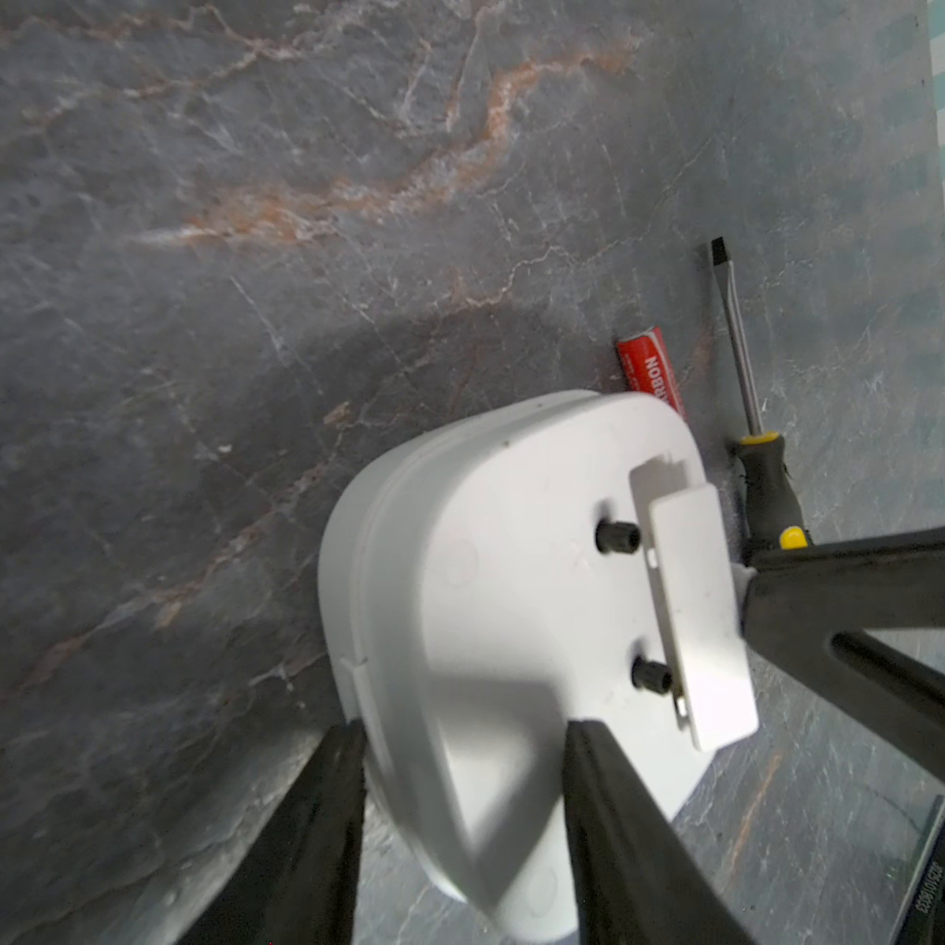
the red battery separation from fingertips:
12 centimeters
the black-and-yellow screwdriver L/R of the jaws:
right
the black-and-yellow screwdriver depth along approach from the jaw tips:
11 centimeters
